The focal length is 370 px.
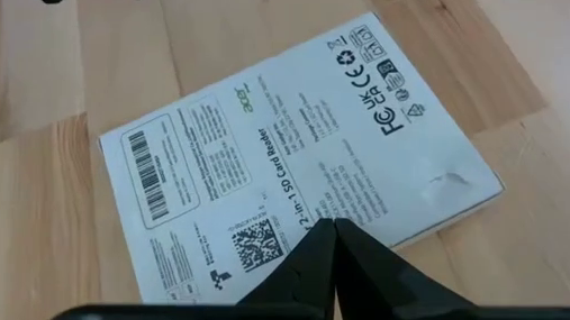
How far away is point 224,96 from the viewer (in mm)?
131

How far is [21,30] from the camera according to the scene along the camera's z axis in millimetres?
170

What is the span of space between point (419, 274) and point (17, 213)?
142 millimetres

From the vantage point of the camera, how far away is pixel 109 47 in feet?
0.52

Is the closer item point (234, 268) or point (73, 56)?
point (234, 268)

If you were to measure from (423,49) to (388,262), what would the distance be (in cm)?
9.0

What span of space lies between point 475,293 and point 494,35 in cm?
9.0

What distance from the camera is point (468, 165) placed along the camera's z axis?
0.11 metres

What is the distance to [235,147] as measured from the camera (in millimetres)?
122

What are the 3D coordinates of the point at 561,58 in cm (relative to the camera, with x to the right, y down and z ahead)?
(9.5, -3.5, 12.0)

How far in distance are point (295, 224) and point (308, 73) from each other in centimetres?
5.5

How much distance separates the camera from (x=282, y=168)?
116 millimetres

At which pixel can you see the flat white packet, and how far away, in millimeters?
[292, 175], 115 millimeters

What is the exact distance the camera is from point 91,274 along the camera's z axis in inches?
4.81

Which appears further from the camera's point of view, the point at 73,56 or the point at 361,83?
the point at 73,56

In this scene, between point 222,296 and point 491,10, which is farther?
point 491,10

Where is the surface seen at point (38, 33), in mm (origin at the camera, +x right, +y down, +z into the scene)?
(-108, -56, 167)

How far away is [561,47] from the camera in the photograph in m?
0.12
